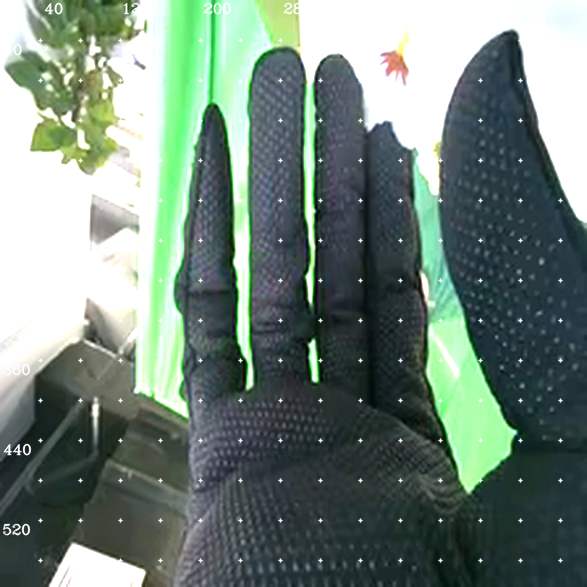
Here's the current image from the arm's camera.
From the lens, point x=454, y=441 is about 1.43 m away.
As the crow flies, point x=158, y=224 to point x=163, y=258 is 0.09 m.
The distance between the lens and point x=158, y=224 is 1.34 m.
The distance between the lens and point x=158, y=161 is 1.29 m.
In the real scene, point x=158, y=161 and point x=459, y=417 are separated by 1.54 m, point to point.
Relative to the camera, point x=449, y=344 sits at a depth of 1.36 m.
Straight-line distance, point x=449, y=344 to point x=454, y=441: 0.28 m.
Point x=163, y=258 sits 1.37 m from the camera.
